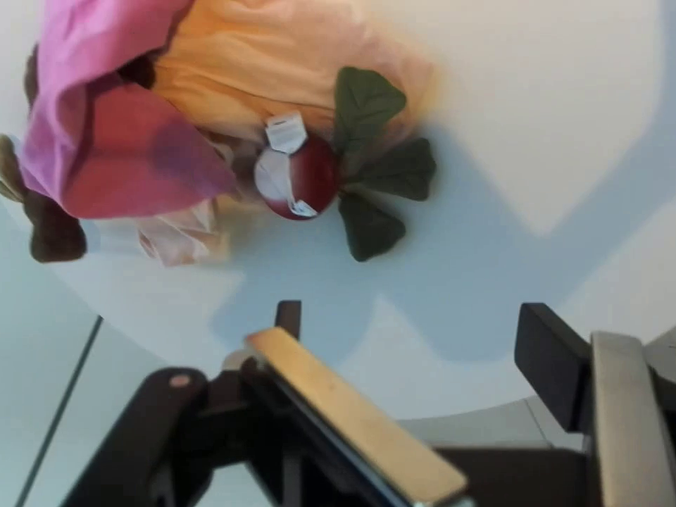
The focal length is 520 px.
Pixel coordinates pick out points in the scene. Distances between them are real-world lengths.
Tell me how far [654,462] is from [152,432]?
0.083 metres

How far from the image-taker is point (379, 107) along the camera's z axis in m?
0.461

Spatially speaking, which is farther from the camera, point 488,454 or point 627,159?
point 627,159

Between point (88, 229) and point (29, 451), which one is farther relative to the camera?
point (29, 451)

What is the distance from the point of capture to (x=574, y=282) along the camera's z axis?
2.079 feet

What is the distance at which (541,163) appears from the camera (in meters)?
0.545

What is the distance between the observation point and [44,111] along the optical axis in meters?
0.371

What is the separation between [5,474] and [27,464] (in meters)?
0.029

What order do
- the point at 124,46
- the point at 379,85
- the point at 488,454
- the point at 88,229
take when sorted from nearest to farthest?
the point at 488,454, the point at 124,46, the point at 379,85, the point at 88,229

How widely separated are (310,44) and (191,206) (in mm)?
176

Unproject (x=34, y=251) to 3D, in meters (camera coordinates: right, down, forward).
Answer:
(-0.278, -0.002, 0.464)

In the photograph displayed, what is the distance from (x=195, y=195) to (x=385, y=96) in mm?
187

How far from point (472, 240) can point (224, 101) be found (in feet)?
1.022

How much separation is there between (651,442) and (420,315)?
560mm

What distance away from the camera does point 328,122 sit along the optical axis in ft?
1.623

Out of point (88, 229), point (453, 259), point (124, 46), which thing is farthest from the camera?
point (453, 259)

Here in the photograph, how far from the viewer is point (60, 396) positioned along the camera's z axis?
2.754 ft

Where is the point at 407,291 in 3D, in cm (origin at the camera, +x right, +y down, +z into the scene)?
(8.3, 4.6, 62.3)

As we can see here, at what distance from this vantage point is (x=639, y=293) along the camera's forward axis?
2.136 feet

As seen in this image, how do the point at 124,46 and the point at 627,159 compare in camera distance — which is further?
the point at 627,159

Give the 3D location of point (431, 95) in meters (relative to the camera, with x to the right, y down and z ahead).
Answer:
(0.088, -0.150, 0.496)

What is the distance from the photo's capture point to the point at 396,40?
18.36 inches

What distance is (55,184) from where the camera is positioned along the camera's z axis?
1.253 feet
